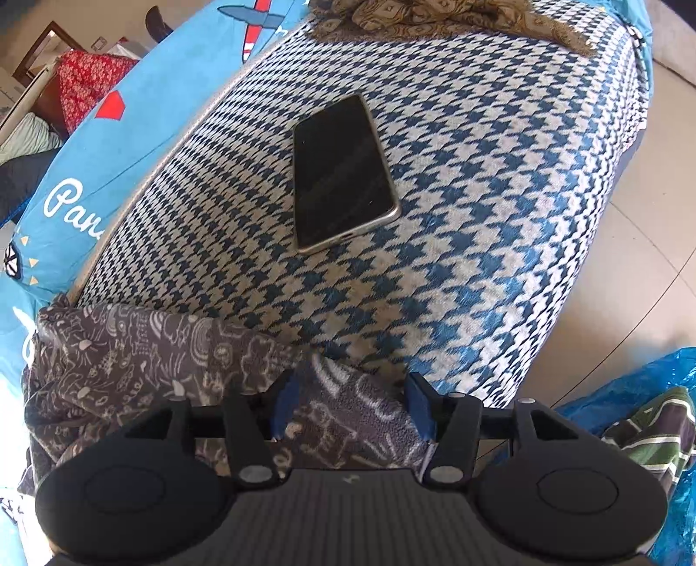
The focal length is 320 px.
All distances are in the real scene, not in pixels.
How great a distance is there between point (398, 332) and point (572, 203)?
0.509 feet

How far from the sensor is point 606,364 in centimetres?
38.3

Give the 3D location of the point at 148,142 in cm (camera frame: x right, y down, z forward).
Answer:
(-34.1, -27.0, 42.1)

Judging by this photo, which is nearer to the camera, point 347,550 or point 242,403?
point 347,550

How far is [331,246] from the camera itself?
21.4 cm

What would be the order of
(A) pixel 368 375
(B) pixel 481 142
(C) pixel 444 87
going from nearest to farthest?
(A) pixel 368 375, (B) pixel 481 142, (C) pixel 444 87

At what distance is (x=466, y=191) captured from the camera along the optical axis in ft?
0.62

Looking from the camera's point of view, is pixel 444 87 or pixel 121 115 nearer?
pixel 444 87

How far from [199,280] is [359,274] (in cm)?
16.1

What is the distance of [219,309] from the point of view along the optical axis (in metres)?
0.24

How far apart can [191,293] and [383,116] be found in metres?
0.23

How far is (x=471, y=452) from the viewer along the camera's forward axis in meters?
0.06

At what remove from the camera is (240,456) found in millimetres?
62

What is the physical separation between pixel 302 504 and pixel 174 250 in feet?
1.09

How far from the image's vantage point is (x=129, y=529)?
3.4cm

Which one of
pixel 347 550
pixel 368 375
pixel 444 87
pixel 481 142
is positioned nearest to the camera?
pixel 347 550

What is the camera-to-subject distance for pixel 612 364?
37.7cm

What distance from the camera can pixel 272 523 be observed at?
0.142ft

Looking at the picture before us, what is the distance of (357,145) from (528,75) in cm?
17.1

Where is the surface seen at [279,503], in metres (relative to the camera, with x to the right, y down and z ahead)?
(-0.012, 0.035, 0.048)

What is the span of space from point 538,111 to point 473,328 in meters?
0.18

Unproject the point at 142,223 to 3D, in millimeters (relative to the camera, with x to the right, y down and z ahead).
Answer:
(-287, -110, 373)

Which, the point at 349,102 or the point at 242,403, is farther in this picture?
the point at 349,102
